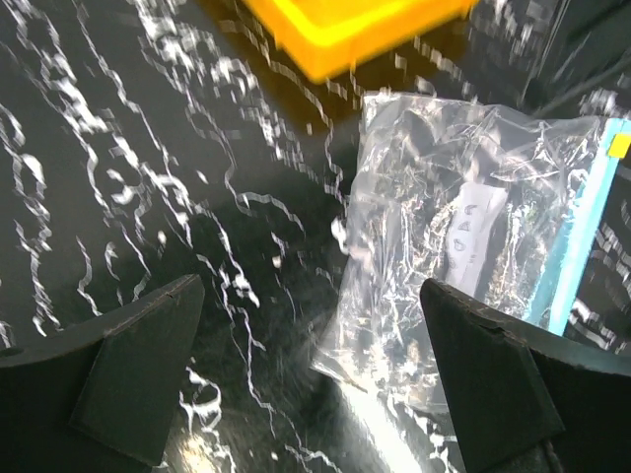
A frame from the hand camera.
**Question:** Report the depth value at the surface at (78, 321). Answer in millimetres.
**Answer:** Estimated at 267 millimetres.

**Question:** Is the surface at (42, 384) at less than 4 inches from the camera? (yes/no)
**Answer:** Yes.

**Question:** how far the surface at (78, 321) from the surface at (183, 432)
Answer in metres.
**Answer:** That's roughly 0.11 metres.

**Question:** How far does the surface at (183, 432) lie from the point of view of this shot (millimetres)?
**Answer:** It's 249 millimetres away.

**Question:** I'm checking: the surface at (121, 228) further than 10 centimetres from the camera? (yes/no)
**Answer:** Yes.

